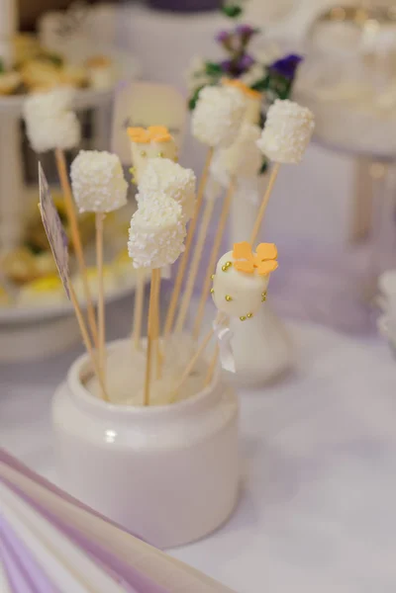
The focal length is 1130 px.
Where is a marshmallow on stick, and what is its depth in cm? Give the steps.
Pixel: (60, 138)
Edge pixels: (47, 93), (96, 344)
Size in pixels = sqrt((96 - 47)**2 + (344 - 93)**2) = 256 px
Real size ~ 14.5 cm
Depth = focal length * real size / size in pixels = 1130 * 14.5 / 256 = 64.0 cm
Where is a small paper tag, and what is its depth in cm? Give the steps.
Pixel: (53, 229)
Edge pixels: (39, 163), (69, 297)
Size in pixels = sqrt((69 - 39)**2 + (297 - 163)**2) = 137 px
Real size ~ 7.0 cm
Depth = focal length * real size / size in pixels = 1130 * 7.0 / 137 = 57.7 cm
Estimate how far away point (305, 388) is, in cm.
83.0
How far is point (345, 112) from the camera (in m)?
0.841
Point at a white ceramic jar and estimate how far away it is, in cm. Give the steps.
Pixel: (149, 459)
Edge pixels: (54, 425), (237, 488)
Size in pixels = sqrt((237 - 54)**2 + (488 - 425)**2) = 194 px
Real size ~ 10.7 cm
Depth = focal length * real size / size in pixels = 1130 * 10.7 / 194 = 62.3 cm
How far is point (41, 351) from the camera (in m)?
0.876
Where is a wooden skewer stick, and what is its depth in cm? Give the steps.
Pixel: (75, 239)
Edge pixels: (57, 148), (97, 344)
Size in pixels = sqrt((97 - 57)**2 + (344 - 148)**2) = 200 px
Real size ~ 11.6 cm
Depth = focal length * real size / size in pixels = 1130 * 11.6 / 200 = 65.5 cm
